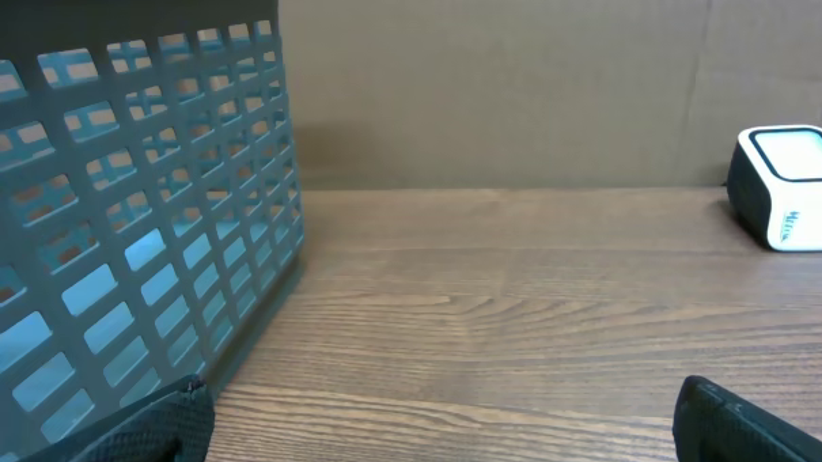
Right now, the basket at [152, 204] is 8.5 in from the gripper tips.
